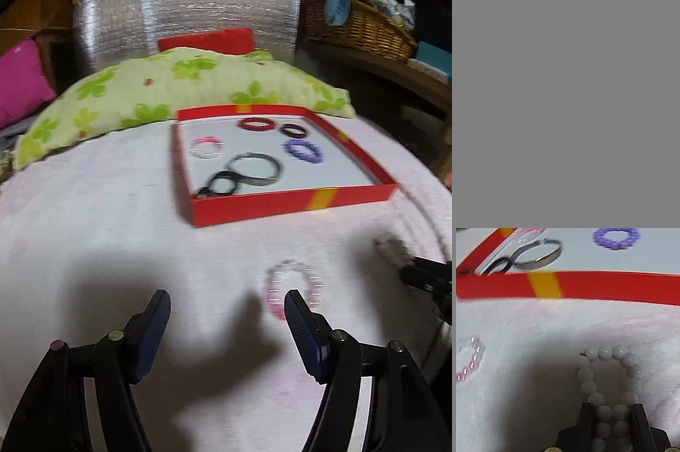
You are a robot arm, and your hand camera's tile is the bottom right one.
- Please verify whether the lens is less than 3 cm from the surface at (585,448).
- no
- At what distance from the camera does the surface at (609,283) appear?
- 17.1 cm
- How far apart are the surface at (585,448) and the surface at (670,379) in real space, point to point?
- 7.7 cm
